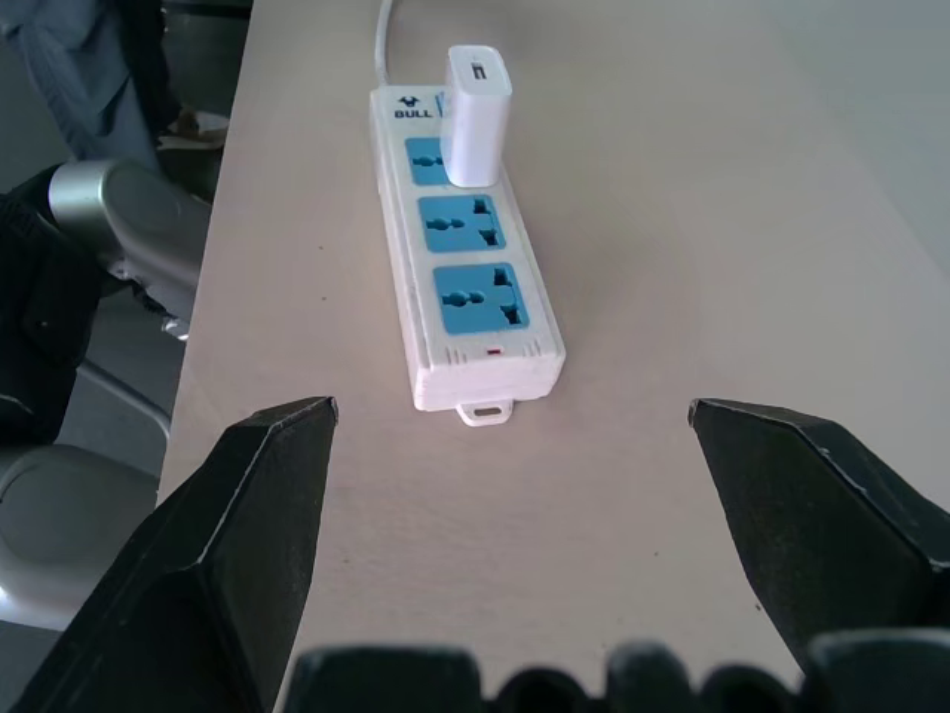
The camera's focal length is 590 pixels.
Question: how far is the strip from the camera along each axis (x right, y down, z forward)? give three numbers in cm.
Answer: (0.2, -2.9, 23.5)

Question: pos of the charger relative to cam, x right, y down, z forward, in cm
Answer: (0.5, -9.7, 23.8)

